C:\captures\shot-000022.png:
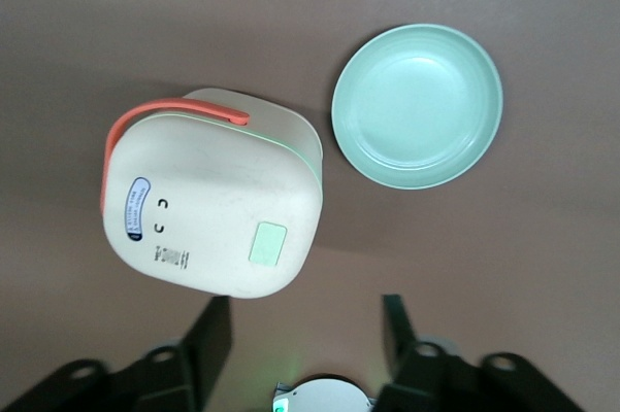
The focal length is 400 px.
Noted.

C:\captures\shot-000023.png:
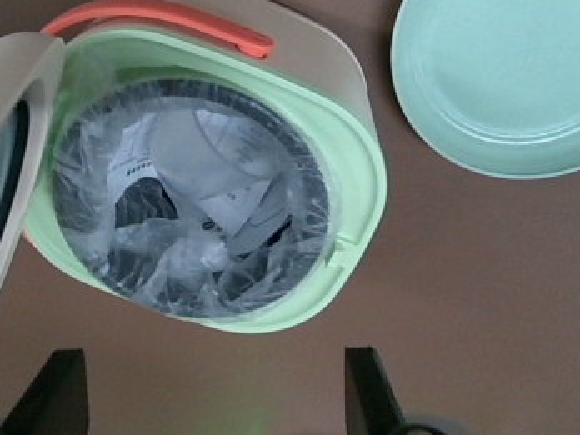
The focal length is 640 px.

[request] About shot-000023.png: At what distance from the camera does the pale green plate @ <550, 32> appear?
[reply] around 0.436 m
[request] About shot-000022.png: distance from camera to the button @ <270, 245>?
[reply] around 0.351 m
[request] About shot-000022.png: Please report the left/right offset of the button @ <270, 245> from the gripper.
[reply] left: 0.048 m
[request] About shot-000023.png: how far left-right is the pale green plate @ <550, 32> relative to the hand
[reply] right: 0.206 m
